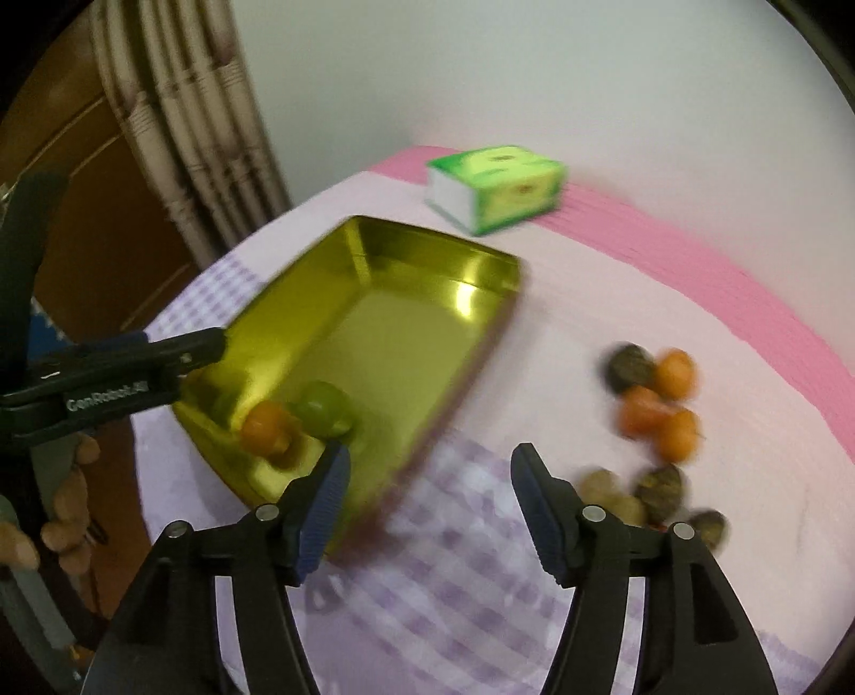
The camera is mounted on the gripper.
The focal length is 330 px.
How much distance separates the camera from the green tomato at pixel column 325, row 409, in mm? 192 mm or so.
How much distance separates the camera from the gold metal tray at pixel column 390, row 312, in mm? 270 mm or so.
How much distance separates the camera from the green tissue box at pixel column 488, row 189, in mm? 282 mm or so.
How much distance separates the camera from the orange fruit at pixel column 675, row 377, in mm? 183 mm or so.
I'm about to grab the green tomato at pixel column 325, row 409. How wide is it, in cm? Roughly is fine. I'd say 4 cm.
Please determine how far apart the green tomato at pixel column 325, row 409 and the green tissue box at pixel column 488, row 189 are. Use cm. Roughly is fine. About 24 cm, straight-line.
